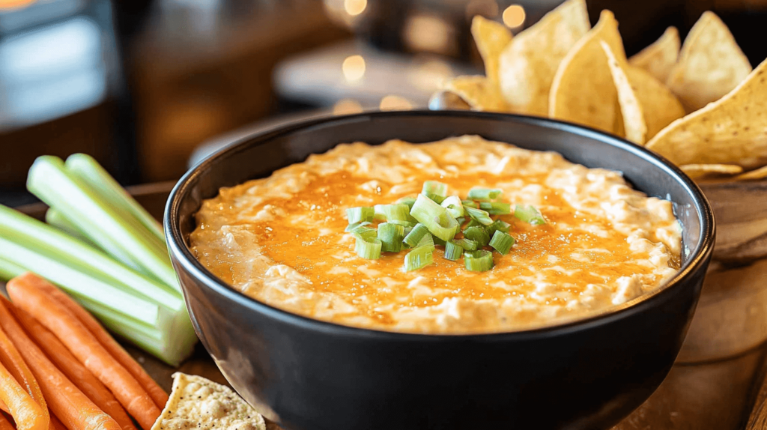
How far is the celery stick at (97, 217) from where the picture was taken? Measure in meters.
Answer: The estimated depth of the celery stick at (97, 217) from the camera is 0.405 m.
